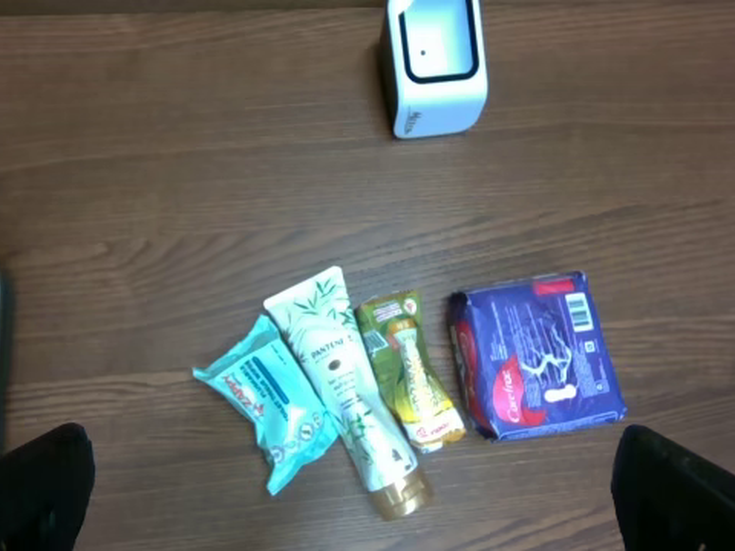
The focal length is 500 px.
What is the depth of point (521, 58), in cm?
55.4
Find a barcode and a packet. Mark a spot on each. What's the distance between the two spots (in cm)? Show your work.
Barcode: at (579, 312), depth ≈ 42.9 cm
Packet: at (256, 375), depth ≈ 41.7 cm
Gap in the image plane ≈ 28.2 cm
Depth gap = 42.9 − 41.7 = 1.2 cm
Distance = √(gap in the image plane² + depth gap²) = √(28.2² + 1.2²) = 28.2 cm
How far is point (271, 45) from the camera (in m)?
0.53
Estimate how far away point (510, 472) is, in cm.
44.6
